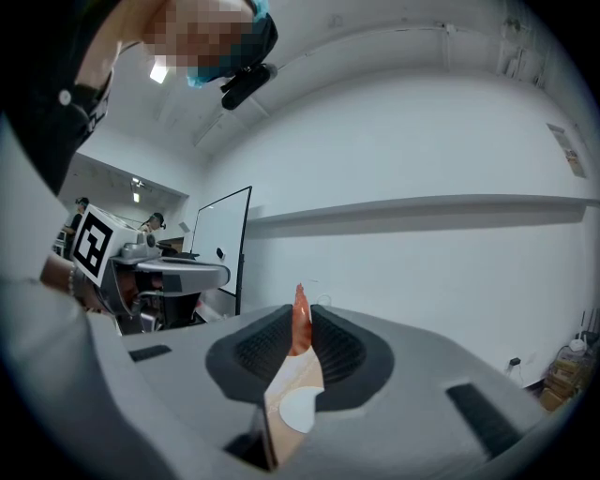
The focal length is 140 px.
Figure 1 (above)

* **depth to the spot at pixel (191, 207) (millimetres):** 2198
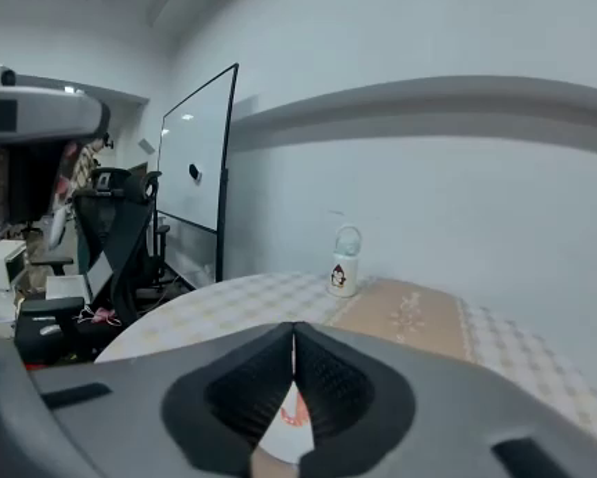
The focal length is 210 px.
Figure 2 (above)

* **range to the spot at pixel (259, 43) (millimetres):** 933
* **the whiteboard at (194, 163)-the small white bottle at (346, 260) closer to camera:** small white bottle
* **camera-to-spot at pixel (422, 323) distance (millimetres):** 476
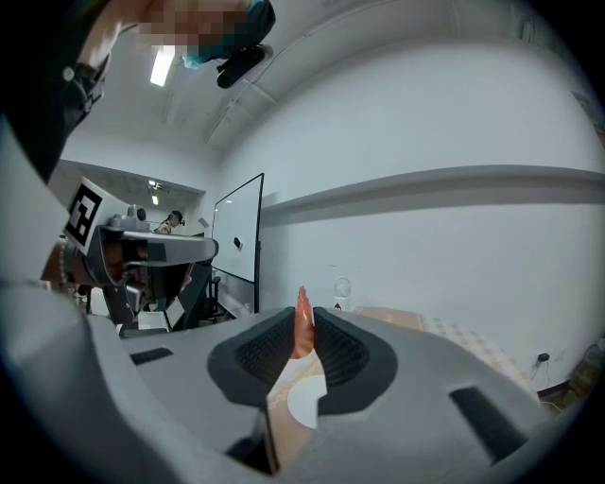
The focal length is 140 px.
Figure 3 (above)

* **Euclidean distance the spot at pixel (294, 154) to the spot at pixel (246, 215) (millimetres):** 657
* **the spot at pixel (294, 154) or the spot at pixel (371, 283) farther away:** spot at pixel (294, 154)
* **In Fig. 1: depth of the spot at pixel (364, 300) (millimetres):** 790
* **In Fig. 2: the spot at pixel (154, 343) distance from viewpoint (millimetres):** 325
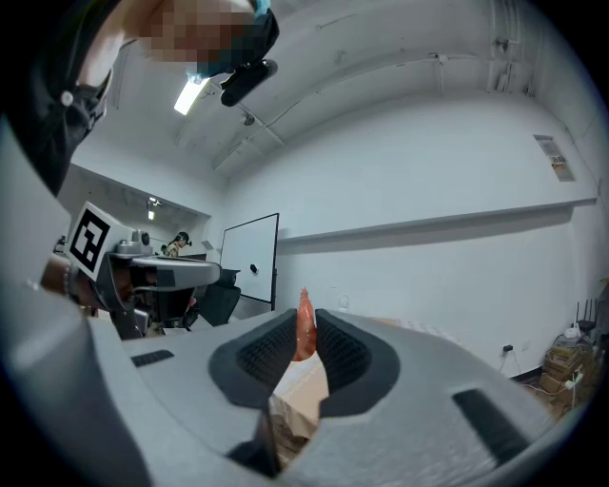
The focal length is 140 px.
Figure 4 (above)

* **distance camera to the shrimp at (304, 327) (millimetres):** 102
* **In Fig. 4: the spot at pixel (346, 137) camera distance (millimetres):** 1347
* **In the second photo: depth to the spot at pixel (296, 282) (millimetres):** 713
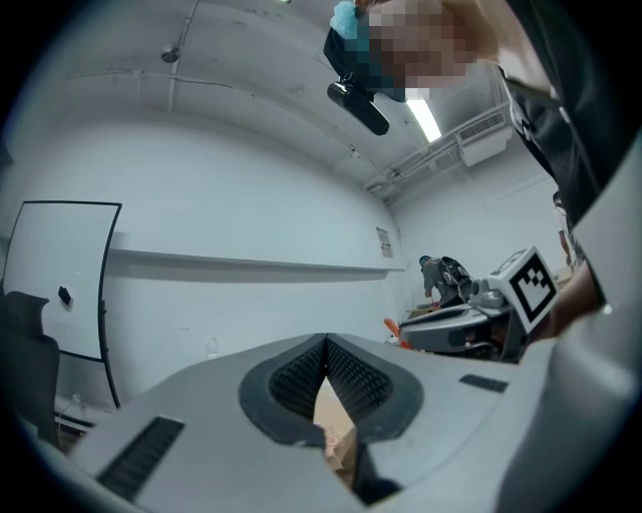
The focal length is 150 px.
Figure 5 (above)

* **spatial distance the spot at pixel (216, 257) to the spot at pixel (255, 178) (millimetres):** 821
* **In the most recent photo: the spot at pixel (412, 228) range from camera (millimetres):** 2586
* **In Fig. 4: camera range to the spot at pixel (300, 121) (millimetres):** 1632
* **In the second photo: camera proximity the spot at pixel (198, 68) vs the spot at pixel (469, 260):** spot at pixel (469, 260)
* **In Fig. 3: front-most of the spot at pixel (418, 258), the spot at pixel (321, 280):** spot at pixel (418, 258)
